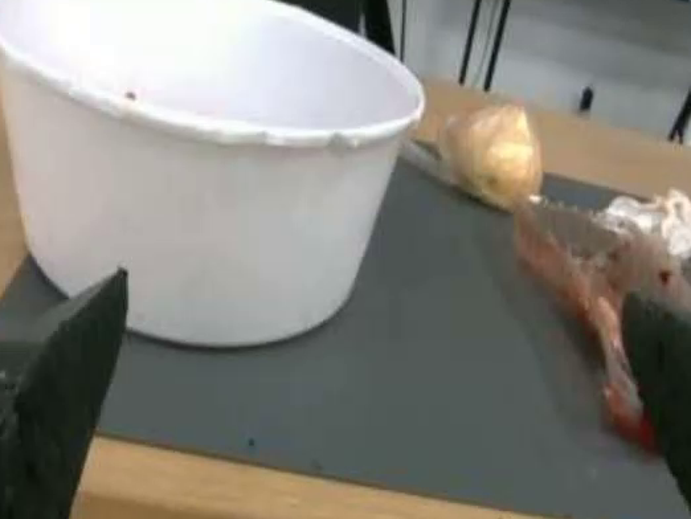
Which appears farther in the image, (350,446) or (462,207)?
(462,207)

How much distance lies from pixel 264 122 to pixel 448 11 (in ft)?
9.066

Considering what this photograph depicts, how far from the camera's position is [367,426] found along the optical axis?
308mm

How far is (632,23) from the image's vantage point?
3154mm

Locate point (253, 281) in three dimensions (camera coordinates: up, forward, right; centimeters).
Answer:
(-0.8, 31.6, -4.5)

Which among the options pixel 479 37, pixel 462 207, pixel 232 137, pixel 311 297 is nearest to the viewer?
pixel 232 137

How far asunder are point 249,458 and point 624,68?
132.03 inches

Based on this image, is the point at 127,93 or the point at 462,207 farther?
the point at 462,207

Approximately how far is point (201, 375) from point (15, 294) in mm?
103

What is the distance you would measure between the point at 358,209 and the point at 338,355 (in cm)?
6.0

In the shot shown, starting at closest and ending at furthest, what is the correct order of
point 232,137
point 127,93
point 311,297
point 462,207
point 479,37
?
1. point 232,137
2. point 311,297
3. point 127,93
4. point 462,207
5. point 479,37

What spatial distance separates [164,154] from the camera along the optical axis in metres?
0.273

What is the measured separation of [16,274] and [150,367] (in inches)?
3.57

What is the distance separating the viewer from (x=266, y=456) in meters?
0.278

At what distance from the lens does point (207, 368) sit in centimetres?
31.4

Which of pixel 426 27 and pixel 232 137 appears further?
pixel 426 27

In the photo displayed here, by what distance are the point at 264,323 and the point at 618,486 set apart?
187mm

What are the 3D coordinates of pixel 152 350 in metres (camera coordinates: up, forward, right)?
(-0.034, 0.316, -0.096)

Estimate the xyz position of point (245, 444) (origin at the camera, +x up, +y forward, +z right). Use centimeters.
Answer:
(-6.1, 28.1, -4.4)

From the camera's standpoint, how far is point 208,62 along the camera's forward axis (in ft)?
1.463

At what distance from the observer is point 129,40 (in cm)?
42.6

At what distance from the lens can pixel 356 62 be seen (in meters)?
0.417

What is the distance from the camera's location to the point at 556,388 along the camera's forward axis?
1.211ft
